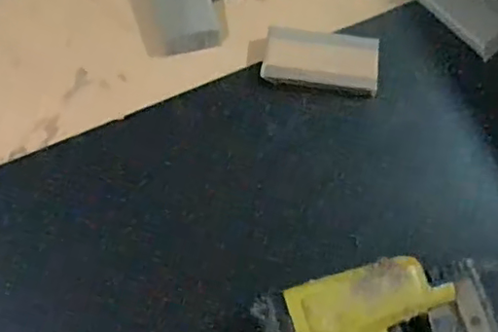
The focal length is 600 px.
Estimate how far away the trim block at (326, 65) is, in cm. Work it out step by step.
Edges: (263, 52), (378, 68)
Physical size ≈ 8.2 cm
Apparent size = √((378 − 263)² + (68 − 52)²) = 116 px
Distance from the camera = focal length × physical size / apparent size = 600 × 8.2 / 116 = 42.4 cm
